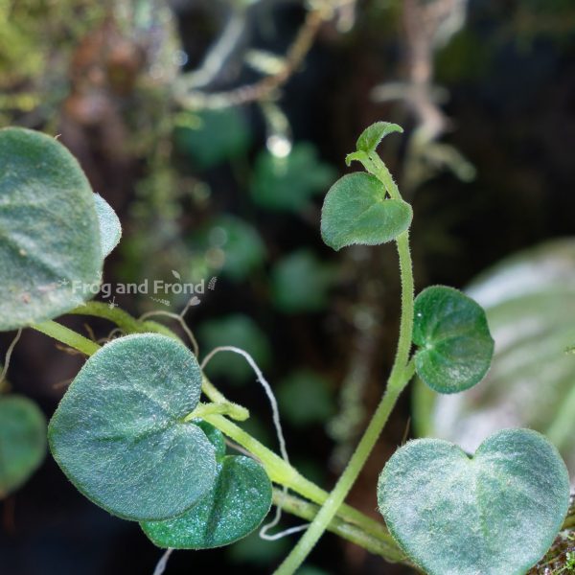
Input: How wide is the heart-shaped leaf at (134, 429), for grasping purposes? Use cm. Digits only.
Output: 2.2
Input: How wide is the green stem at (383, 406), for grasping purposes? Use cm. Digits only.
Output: 0.2
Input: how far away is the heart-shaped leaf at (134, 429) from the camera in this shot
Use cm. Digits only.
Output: 13.3
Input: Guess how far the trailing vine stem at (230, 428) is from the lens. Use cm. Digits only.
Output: 14.4
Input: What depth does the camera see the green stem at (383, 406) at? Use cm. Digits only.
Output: 15.2
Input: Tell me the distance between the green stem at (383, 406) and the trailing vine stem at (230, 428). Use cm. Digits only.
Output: 2.2
